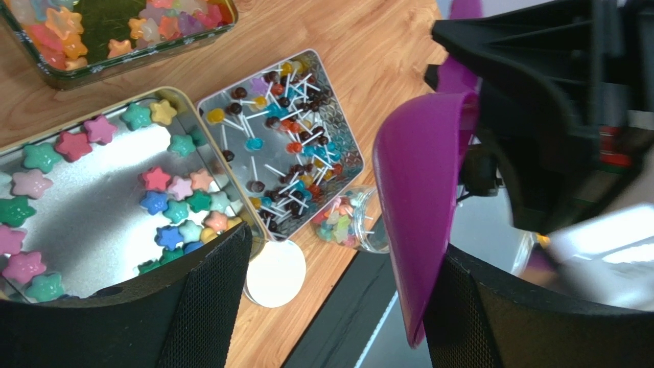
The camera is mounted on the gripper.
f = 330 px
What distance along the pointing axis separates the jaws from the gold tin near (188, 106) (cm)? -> About 16.6 centimetres.
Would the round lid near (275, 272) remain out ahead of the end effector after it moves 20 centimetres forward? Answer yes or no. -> No.
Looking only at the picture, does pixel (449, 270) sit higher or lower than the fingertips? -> Lower.
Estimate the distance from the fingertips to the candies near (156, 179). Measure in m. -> About 0.234 metres.
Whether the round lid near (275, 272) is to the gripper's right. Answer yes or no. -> No.
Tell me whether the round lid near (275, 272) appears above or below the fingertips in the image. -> Below.
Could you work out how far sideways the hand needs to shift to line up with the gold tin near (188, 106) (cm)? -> Left: 13.1 centimetres.
